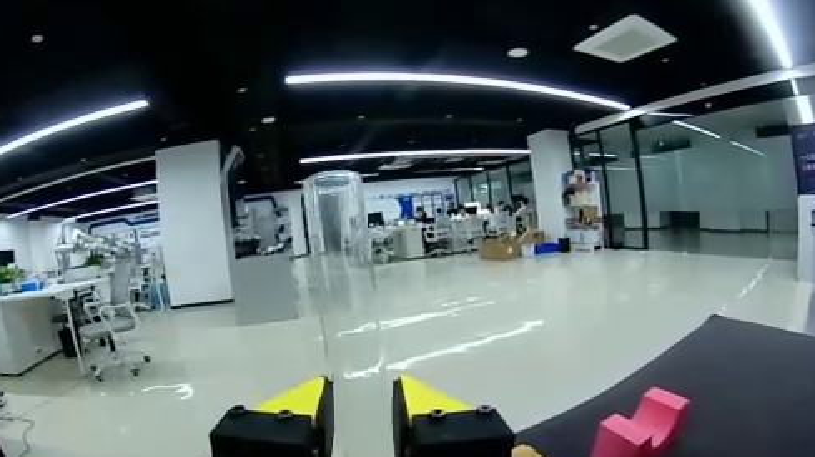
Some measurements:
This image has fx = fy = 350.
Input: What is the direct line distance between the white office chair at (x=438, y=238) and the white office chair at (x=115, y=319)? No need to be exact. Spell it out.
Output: one hundred ninety inches
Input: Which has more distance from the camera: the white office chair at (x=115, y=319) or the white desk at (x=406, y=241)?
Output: the white desk
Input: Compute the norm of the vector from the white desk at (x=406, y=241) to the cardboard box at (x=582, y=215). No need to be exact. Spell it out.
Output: one hundred thirty-three inches
